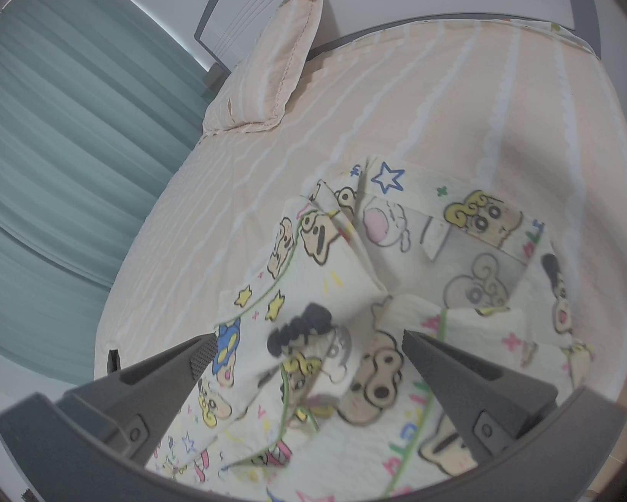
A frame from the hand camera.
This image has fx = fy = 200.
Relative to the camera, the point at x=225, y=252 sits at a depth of 25 cm.
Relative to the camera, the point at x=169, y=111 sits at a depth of 95 cm.
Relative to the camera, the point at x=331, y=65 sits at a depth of 36 cm.
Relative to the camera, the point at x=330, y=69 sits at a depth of 35 cm.
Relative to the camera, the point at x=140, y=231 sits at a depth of 87 cm.
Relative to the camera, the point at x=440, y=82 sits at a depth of 17 cm.
